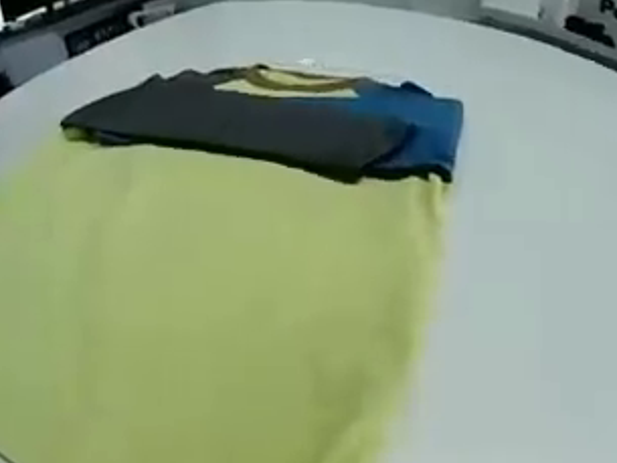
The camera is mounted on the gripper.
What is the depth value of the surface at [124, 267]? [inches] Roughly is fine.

about 8 inches

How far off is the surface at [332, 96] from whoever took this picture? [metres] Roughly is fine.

about 0.39 metres

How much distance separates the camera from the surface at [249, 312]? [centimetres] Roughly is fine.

about 19 centimetres

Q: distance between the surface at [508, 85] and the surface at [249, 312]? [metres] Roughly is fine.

about 0.47 metres

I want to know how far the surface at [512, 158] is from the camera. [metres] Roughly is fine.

about 0.32 metres

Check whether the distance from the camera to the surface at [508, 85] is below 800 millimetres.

yes

